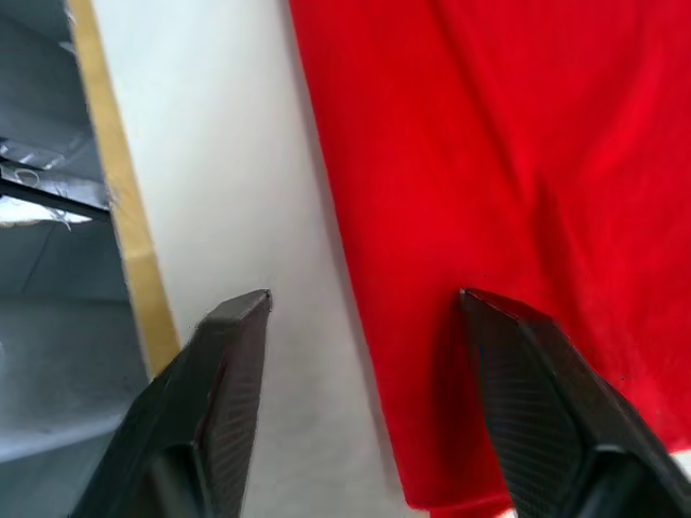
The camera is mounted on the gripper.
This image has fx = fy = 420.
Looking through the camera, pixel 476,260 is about 103 mm away.
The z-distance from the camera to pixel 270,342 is 106 mm.
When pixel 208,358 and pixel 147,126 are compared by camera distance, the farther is pixel 147,126.
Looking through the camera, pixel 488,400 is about 85 mm away.
